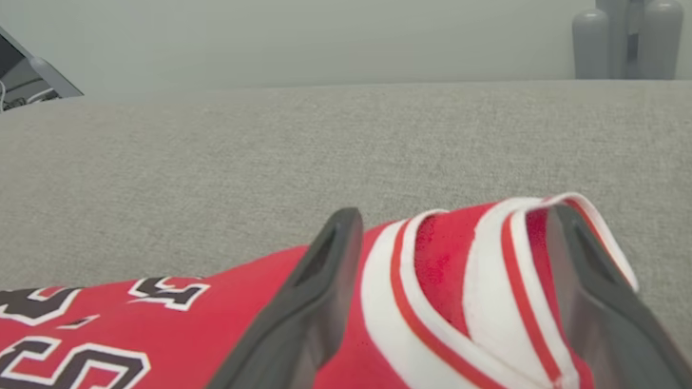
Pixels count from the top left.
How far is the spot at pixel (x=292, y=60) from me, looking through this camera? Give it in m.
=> 0.695 m.
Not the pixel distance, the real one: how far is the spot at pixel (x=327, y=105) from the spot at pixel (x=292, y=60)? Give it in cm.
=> 40.7 cm.
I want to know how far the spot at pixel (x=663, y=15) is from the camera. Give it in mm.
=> 417 mm.
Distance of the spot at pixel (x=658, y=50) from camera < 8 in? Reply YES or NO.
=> NO.
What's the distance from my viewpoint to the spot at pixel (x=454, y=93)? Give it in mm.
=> 281 mm.
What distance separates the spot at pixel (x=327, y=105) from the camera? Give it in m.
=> 0.318 m.
